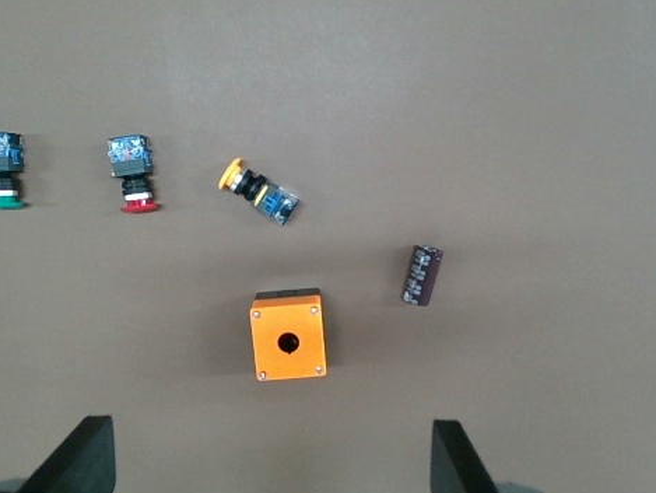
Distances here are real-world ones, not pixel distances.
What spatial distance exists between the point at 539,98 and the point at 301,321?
342mm

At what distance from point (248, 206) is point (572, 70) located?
0.37m

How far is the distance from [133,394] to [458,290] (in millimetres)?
392

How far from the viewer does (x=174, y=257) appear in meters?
0.59

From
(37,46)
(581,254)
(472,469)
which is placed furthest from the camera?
(581,254)

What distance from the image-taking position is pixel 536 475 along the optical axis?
2.170ft

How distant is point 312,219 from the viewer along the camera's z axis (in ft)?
1.94

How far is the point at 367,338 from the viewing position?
0.62 m

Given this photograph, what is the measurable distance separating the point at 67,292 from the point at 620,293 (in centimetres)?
62.3

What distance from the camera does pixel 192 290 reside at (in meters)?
0.60

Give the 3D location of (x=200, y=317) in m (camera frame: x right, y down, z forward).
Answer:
(-0.144, 0.080, 0.610)

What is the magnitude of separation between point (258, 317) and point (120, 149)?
0.22 m

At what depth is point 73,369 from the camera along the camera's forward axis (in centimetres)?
61.8

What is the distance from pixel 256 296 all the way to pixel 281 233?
3.03 inches

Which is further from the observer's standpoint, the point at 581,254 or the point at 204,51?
the point at 581,254

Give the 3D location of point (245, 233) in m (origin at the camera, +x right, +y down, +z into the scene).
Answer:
(-0.091, -0.015, 0.592)

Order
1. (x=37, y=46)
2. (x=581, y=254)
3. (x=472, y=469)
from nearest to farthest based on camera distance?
1. (x=472, y=469)
2. (x=37, y=46)
3. (x=581, y=254)

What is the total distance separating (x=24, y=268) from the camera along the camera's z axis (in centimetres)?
59.3

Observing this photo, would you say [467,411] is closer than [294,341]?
No

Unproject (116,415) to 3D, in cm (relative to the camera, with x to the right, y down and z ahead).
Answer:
(-24.8, 19.8, 63.1)

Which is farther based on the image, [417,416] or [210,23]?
[417,416]

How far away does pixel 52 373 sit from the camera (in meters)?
0.62

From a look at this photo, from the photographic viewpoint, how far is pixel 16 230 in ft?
1.92
